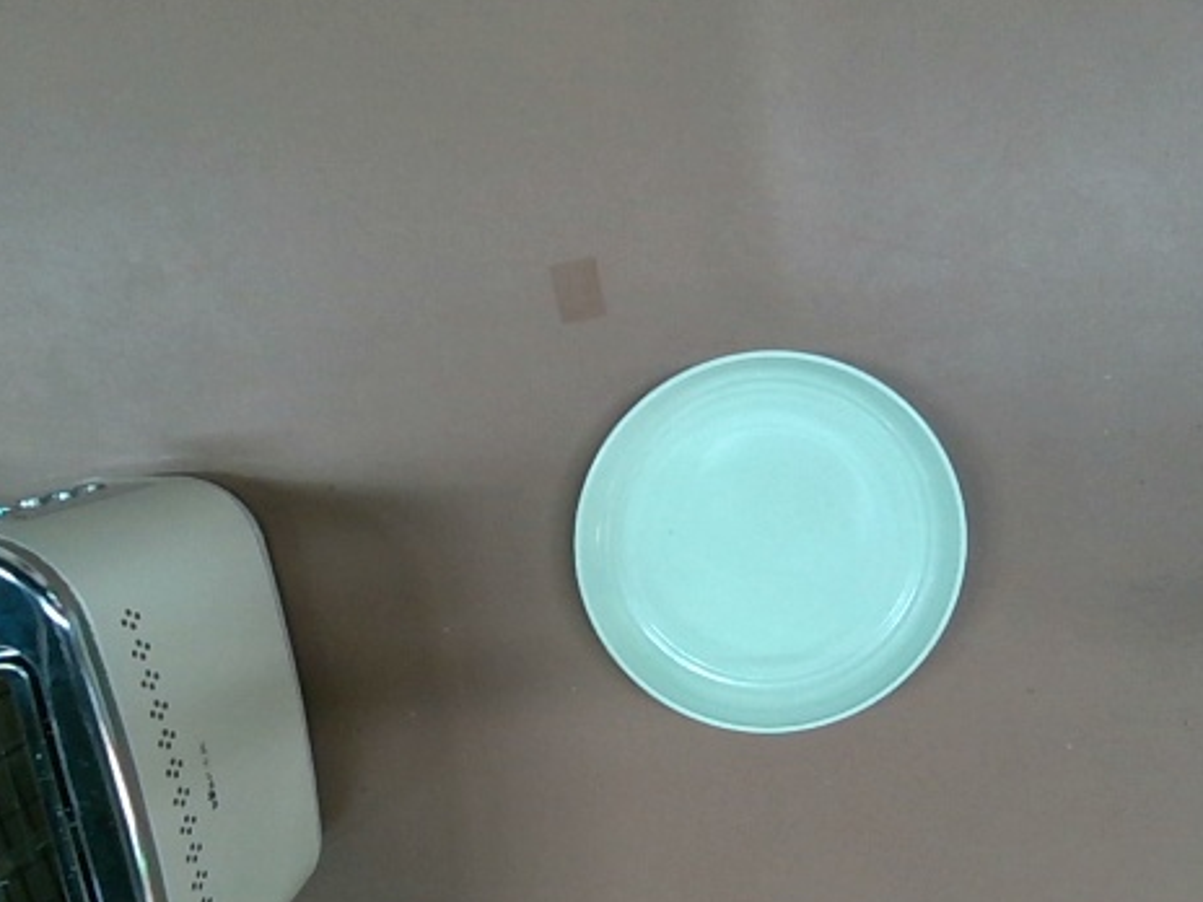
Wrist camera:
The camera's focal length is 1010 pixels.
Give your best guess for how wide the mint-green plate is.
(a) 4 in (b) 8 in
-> b
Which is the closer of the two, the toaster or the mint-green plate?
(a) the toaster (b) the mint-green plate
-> a
